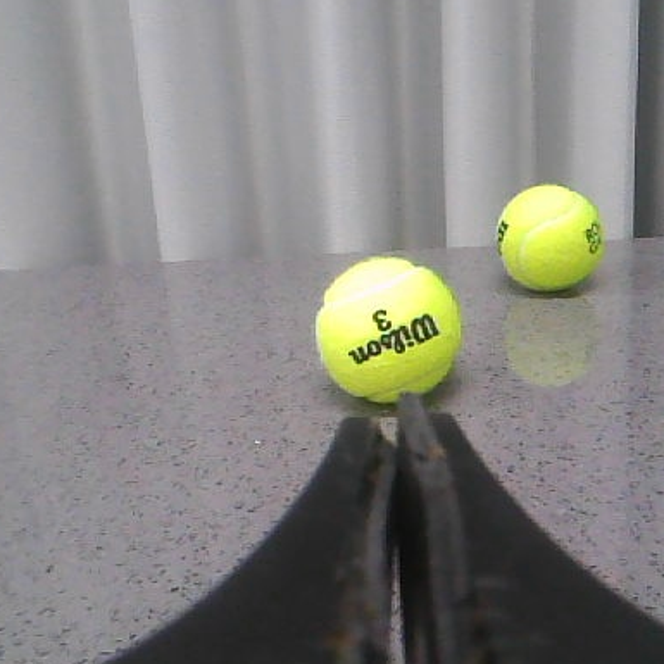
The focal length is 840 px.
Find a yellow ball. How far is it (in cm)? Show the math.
Pixel: (387, 328)
Opposite edges: (316, 330), (461, 330)
Apparent size = 461 - 316 = 145 px
Physical size ~ 6.7 cm
Depth = focal length * physical size / apparent size = 840 * 6.7 / 145 = 38.8 cm
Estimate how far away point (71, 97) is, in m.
0.668
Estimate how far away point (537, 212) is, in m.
0.527
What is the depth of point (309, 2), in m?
0.628
